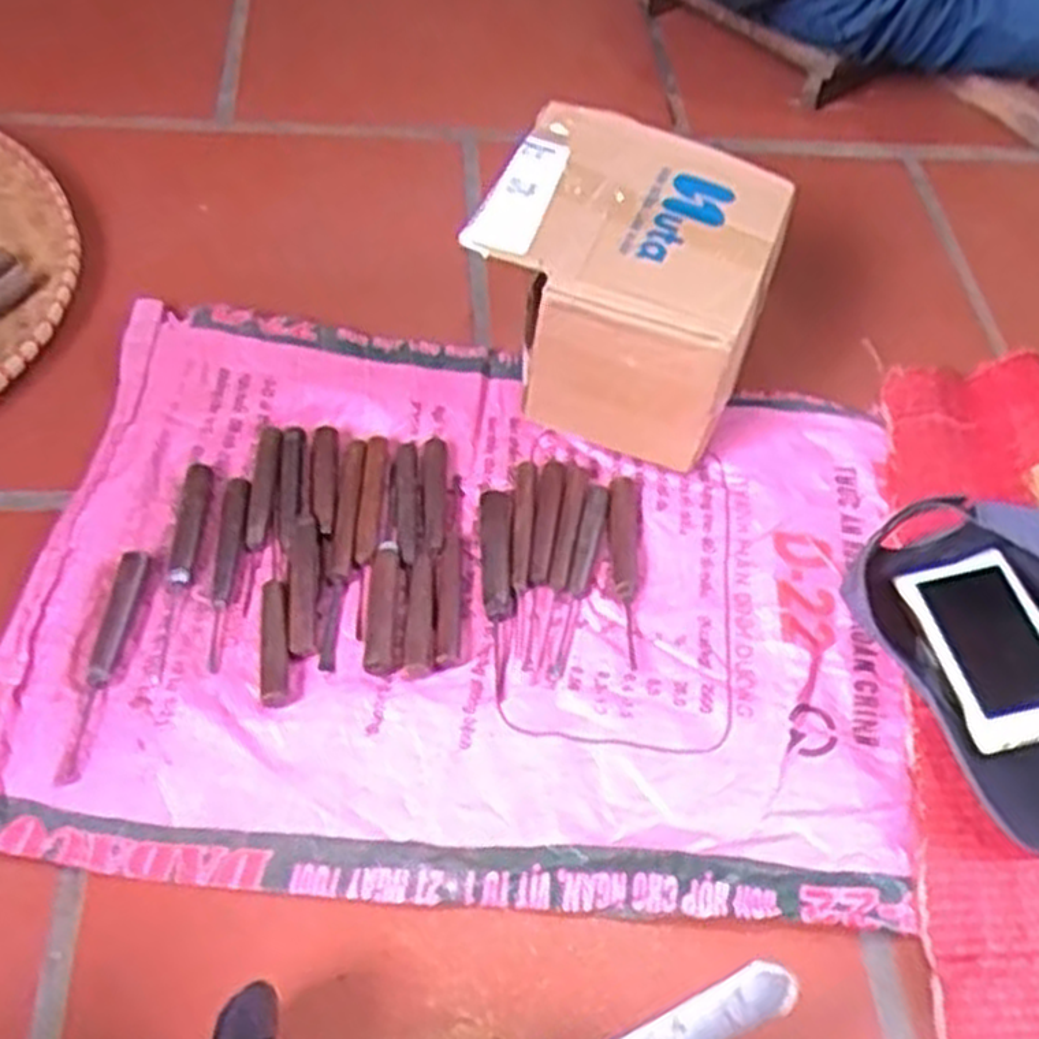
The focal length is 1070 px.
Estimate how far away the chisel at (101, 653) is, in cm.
76.2
